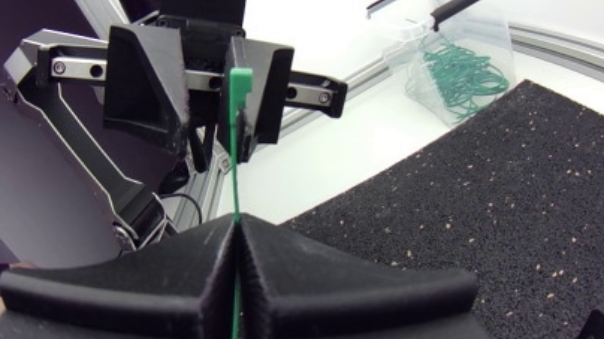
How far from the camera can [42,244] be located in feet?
4.035

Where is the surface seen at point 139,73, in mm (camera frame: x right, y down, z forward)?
(-71, -42, 133)

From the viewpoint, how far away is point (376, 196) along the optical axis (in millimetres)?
441

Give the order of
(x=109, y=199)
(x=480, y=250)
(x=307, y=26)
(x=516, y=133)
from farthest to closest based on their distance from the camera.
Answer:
(x=307, y=26)
(x=109, y=199)
(x=516, y=133)
(x=480, y=250)

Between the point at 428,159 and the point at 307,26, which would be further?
the point at 307,26

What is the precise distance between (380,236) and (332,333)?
354 millimetres

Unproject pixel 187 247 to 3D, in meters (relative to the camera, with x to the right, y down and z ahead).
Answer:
(-0.024, 0.017, 0.070)

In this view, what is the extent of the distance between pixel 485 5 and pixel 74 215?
74.98 inches

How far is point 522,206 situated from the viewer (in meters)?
0.293

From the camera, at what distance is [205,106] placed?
0.566 ft

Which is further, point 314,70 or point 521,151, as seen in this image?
point 314,70

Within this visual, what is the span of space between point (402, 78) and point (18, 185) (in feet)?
5.441

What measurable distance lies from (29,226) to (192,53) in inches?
63.48

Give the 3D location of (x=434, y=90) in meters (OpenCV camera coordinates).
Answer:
(0.196, -0.109, 0.460)

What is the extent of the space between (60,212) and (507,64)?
1868 mm

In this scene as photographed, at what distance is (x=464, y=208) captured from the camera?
1.122 ft

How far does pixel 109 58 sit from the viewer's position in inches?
5.08

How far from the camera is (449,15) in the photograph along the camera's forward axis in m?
0.360

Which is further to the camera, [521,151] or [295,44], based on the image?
[295,44]

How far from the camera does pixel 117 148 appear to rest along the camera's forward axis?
2028 mm

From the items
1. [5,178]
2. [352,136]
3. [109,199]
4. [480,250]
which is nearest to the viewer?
[480,250]

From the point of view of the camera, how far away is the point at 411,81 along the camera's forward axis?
55.4 cm

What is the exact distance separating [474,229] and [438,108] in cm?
23.6
